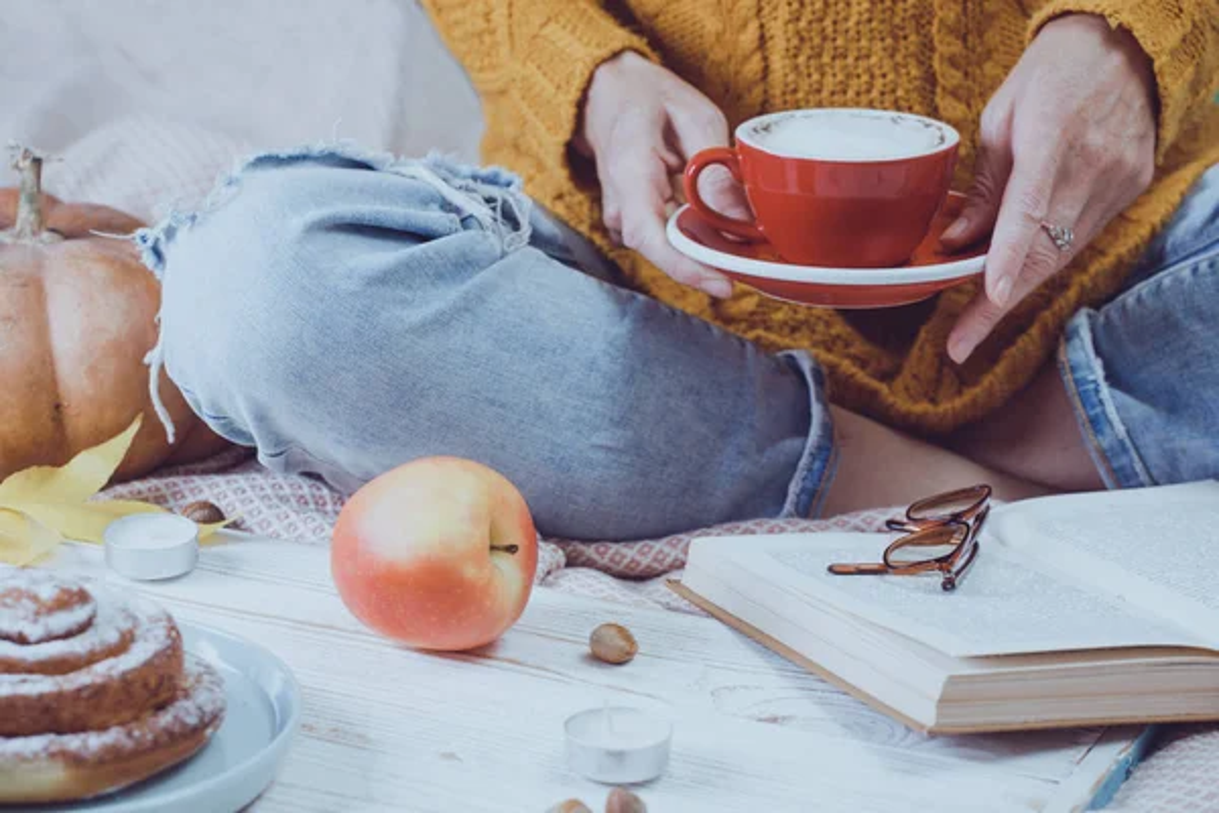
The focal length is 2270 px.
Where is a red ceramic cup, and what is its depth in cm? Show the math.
Position in the image: (836, 183)
Endpoints: (685, 188), (951, 177)
Apparent size = √((951 - 685)² + (188 - 177)²) = 266 px
Actual size ≈ 11.8 cm
Distance from the camera = focal length × actual size / apparent size = 2270 × 11.8 / 266 = 100.7 cm
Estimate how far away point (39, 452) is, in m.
1.191
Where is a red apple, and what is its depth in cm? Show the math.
Position in the image: (435, 553)
Endpoints: (332, 551), (537, 555)
Apparent size = √((537 - 332)² + (555 - 551)²) = 205 px
Actual size ≈ 8.2 cm
Distance from the camera = focal length × actual size / apparent size = 2270 × 8.2 / 205 = 90.8 cm
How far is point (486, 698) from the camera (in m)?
0.905
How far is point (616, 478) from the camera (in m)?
1.158
